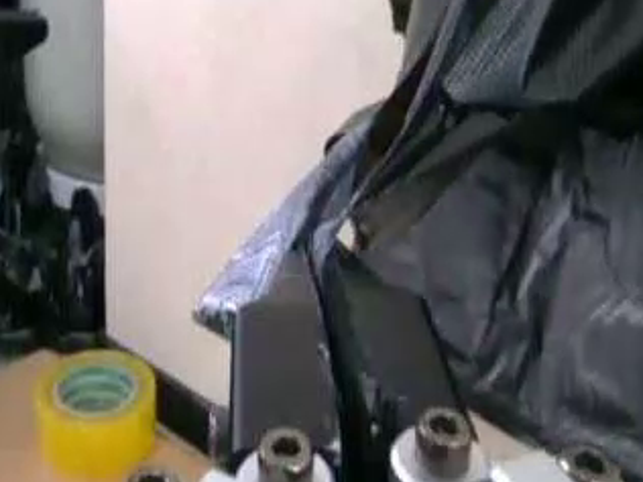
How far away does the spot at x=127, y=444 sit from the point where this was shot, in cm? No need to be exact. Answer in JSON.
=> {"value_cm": 62}
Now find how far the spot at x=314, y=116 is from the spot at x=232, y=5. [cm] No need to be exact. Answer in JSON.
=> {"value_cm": 12}
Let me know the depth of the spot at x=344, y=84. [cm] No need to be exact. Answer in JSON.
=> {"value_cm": 59}
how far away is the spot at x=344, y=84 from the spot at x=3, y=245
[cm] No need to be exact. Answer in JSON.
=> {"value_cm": 61}
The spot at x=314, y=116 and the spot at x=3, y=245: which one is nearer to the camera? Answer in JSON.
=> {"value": "spot at x=314, y=116"}
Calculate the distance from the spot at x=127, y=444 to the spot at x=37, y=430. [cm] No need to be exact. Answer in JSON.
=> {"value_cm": 11}
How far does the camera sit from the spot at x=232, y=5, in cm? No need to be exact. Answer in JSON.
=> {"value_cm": 65}
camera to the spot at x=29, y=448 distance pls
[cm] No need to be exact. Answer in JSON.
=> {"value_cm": 63}
